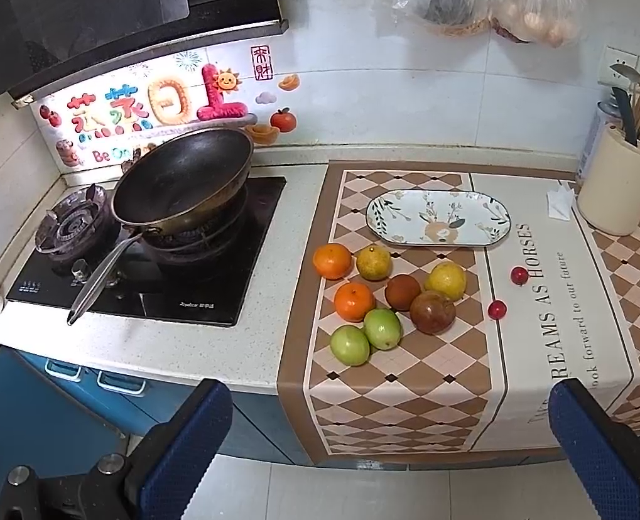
### please estimate depth for the spot at <477, 12>
Close to 543 millimeters.

### Depth of the spot at <154, 338> from the viewer?
635 millimeters or so.

### What is the direct line distance between the spot at <75, 228> and the spot at <477, 12>?
approx 1032 millimeters

